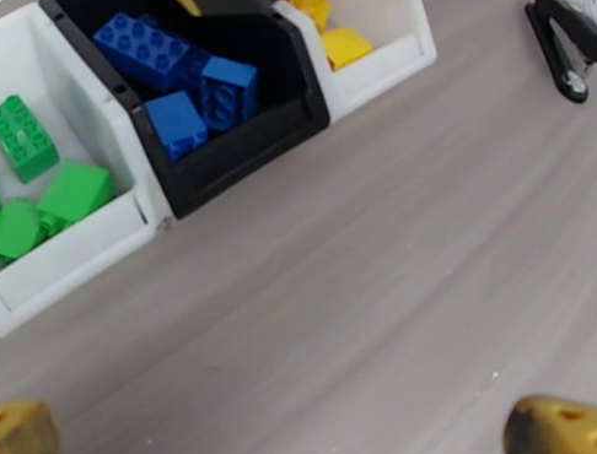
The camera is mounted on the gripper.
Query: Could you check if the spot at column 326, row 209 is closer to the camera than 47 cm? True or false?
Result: True.
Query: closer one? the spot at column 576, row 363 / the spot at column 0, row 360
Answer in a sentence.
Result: In this photo, of the spot at column 576, row 363 and the spot at column 0, row 360, the one closer to the camera is the spot at column 0, row 360.
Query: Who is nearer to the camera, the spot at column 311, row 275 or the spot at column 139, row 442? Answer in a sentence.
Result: Comparing the spot at column 311, row 275 and the spot at column 139, row 442, the smaller distance from the camera belongs to the spot at column 139, row 442.
